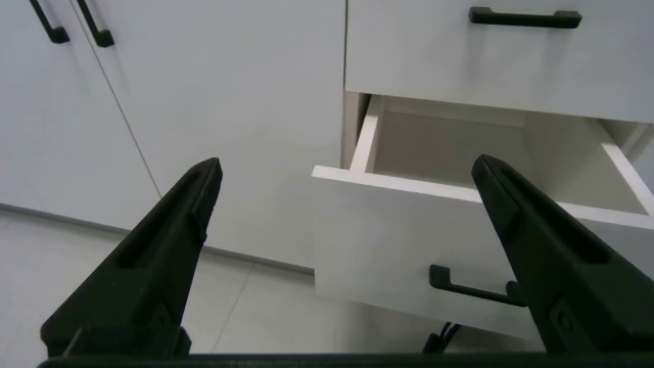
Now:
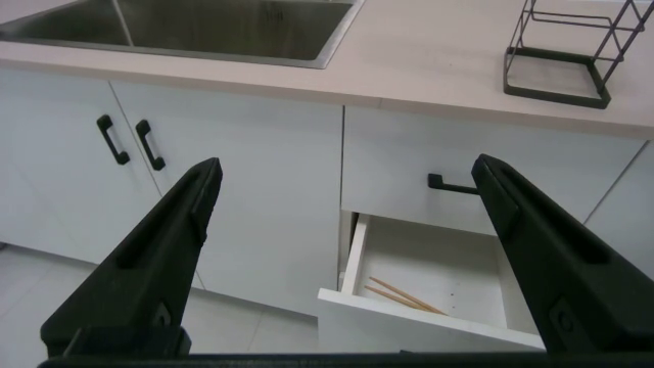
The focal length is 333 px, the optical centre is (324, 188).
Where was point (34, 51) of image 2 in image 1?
out of view
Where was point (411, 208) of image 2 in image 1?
[441, 75]
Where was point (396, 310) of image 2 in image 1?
[431, 188]
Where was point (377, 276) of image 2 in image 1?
hidden
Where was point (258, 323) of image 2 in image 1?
[244, 284]
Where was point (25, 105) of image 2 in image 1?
out of view
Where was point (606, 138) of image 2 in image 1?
out of view
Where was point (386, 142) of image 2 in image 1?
out of view
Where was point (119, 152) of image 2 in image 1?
[53, 27]
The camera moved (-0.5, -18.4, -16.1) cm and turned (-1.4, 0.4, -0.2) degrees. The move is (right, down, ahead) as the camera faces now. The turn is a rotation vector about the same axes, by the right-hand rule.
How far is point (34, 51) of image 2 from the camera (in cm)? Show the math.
In image 1: out of view, so can't triangulate
Estimated depth ≈ 56.8 cm
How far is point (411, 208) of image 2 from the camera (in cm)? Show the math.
In image 1: (441, 75)
Lens distortion: small
Without the rotation = (441, 75) rotated by (1.4, -0.4, 0.2) degrees = (440, 67)
Shift in y = 67 − 208 = -141 px
Pixels from centre = 67 − 188 = -121 px
Depth = (focal length × move down − pixels from centre × move ahead) ÷ shift = (333 × (-18.4) − (-121) × (-16.1)) ÷ (-141) = (-6127.2 − 1948.1) ÷ (-141) = -8075.3 ÷ (-141) = 57.3 cm
